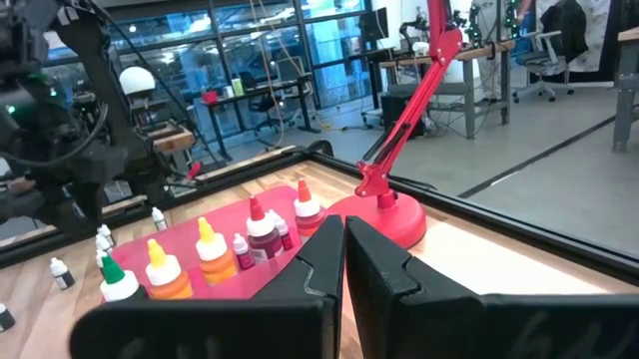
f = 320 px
Comparing the spot at (568, 25) and the spot at (80, 190), the smaller distance from the camera belongs to the spot at (80, 190).
Measured point to point, the spot at (80, 190) and the spot at (609, 135) are 3.35m apart.
Along the camera's viewing axis, the spot at (348, 100) is 4.75m out.
Judging by eye, the spot at (581, 112) is 3.18m from the camera.
